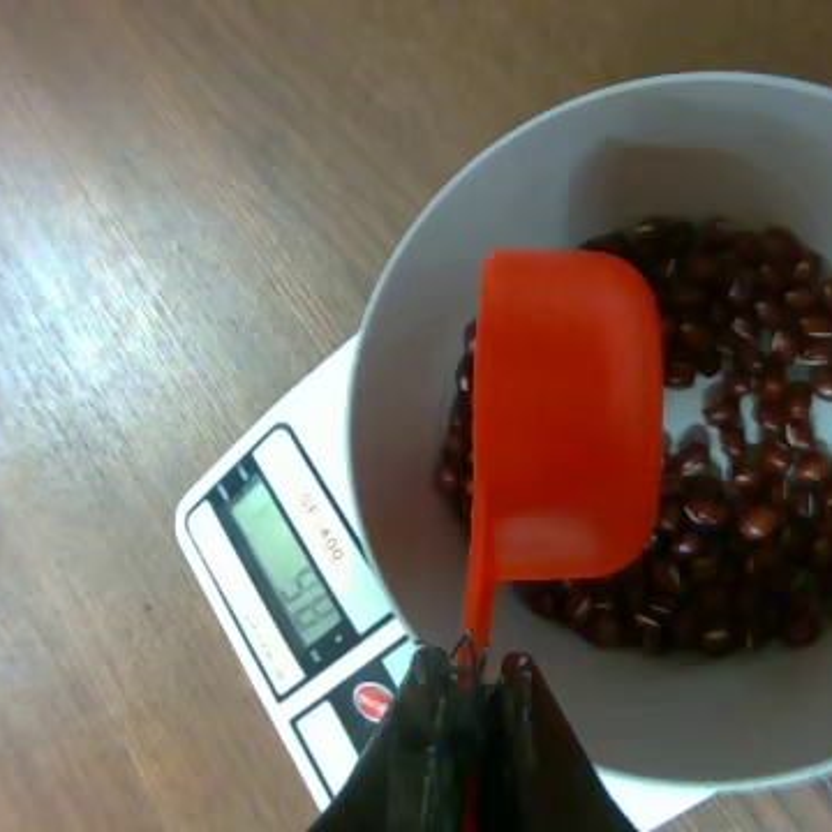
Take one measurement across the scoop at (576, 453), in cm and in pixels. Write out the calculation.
Actual span: about 2.7 cm
Edge pixels: (474, 450), (658, 457)
Apparent span = sqrt((658 - 474)^2 + (457 - 450)^2) = 184 px
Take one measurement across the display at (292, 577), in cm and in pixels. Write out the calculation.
Actual span: about 5.1 cm
Edge pixels: (245, 490), (323, 635)
Apparent span = sqrt((323 - 245)^2 + (635 - 490)^2) = 165 px
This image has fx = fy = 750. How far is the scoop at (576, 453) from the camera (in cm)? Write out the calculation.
Distance from the camera = focal length * actual span / apparent span = 750 * 2.7 / 184 = 11.0 cm
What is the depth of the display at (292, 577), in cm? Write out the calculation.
Distance from the camera = focal length * actual span / apparent span = 750 * 5.1 / 165 = 23.2 cm
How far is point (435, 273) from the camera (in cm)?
15.2
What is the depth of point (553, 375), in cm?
10.6
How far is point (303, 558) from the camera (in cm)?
22.5
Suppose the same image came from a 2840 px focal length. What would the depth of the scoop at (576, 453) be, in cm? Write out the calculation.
Distance from the camera = focal length * actual span / apparent span = 2840 * 2.7 / 184 = 41.7 cm
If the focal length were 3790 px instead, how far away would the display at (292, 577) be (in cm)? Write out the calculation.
Distance from the camera = focal length * actual span / apparent span = 3790 * 5.1 / 165 = 117.1 cm
